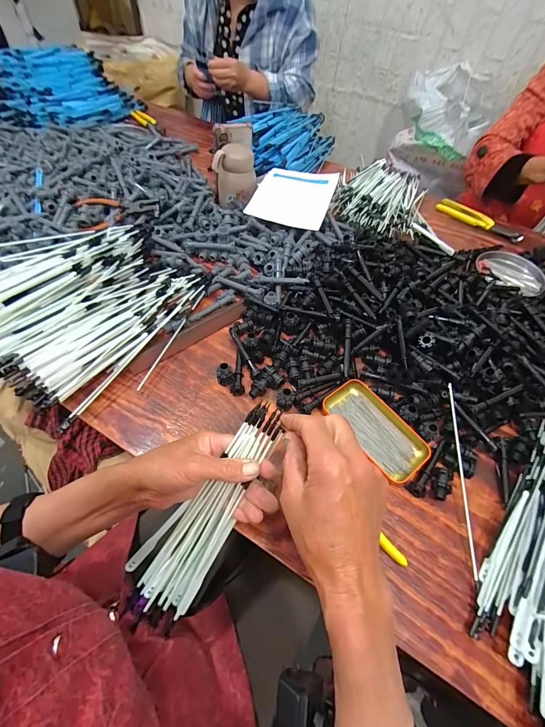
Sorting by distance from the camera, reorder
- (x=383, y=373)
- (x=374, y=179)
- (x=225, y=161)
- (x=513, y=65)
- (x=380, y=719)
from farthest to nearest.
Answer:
1. (x=513, y=65)
2. (x=374, y=179)
3. (x=225, y=161)
4. (x=383, y=373)
5. (x=380, y=719)

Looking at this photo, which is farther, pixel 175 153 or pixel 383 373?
pixel 175 153

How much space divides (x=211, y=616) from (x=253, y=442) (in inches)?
13.52

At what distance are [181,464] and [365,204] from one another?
2.350 ft

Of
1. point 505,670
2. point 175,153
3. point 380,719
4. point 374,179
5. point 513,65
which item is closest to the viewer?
point 380,719

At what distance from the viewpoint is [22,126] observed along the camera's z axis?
3.064 ft

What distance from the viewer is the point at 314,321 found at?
53.9 centimetres

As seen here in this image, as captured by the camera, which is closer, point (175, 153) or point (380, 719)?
point (380, 719)

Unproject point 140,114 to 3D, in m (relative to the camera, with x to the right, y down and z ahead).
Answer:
(-0.477, -0.897, 1.158)

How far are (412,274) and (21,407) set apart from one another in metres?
0.897

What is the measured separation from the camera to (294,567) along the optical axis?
1.174 feet

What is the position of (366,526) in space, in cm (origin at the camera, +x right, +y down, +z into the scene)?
(6.9, 11.9, 23.4)

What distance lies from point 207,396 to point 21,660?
317 mm

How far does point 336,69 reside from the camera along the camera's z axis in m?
1.659

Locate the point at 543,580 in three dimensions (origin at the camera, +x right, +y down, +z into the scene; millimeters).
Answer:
(272, 217, 322)

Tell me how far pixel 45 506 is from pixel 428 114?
1640 mm

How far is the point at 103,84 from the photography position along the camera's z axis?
1179 mm

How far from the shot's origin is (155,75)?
203.2cm

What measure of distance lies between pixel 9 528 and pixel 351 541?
0.331m

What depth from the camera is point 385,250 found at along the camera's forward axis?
0.603 m

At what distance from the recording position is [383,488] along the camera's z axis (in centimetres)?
26.1

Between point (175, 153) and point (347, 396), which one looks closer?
point (347, 396)

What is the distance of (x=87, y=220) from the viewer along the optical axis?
0.647 m
